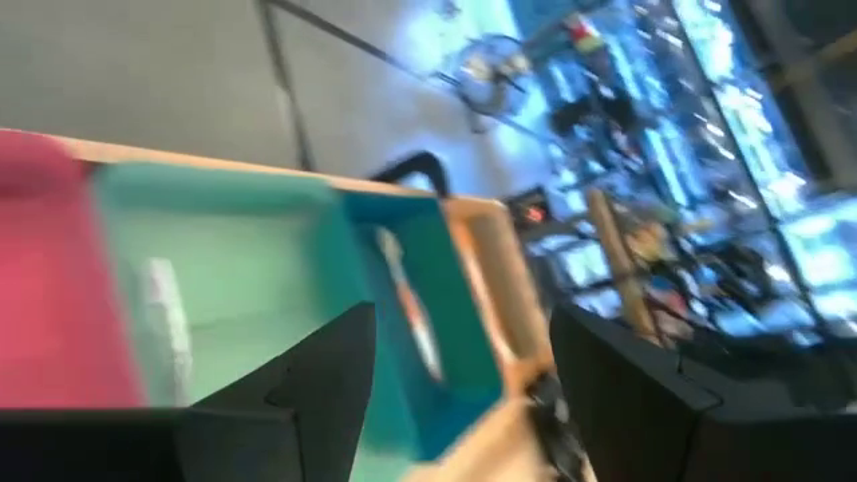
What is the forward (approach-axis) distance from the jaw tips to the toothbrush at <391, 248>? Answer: The toothbrush at <391, 248> lies ahead of the gripper tips, along the gripper axis, by 0.393 m.
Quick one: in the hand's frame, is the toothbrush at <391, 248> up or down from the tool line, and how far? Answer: The TCP, moving up or down in gripper coordinates to center on the toothbrush at <391, 248>, needs to go 0.126 m down.
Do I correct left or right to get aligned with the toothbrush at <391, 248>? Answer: To center on the toothbrush at <391, 248>, the arm must translate left.
